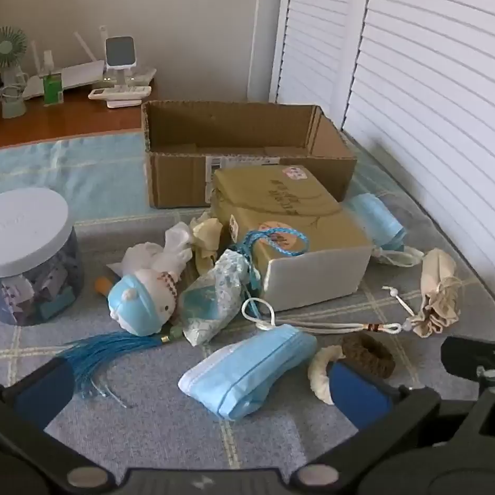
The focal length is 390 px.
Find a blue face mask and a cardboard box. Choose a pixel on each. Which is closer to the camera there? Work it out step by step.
Blue face mask: pixel (231, 381), depth ≈ 23.2 cm
Cardboard box: pixel (194, 140), depth ≈ 48.9 cm
Depths: 23.2 < 48.9
Answer: blue face mask
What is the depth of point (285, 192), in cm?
33.3
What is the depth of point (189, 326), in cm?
28.7
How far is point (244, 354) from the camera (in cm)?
24.4
